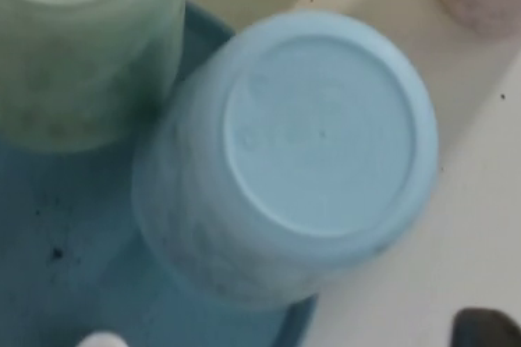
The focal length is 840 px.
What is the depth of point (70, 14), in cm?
19.2
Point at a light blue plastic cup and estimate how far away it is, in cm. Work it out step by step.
Location: (287, 162)
Edge pixels: (201, 69), (374, 257)
Apparent size = sqrt((374 - 201)**2 + (257 - 69)**2) = 255 px
Real size ~ 6.4 cm
Distance from the camera = focal length * real size / apparent size = 840 * 6.4 / 255 = 21.1 cm
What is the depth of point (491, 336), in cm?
10.1
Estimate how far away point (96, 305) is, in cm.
31.2
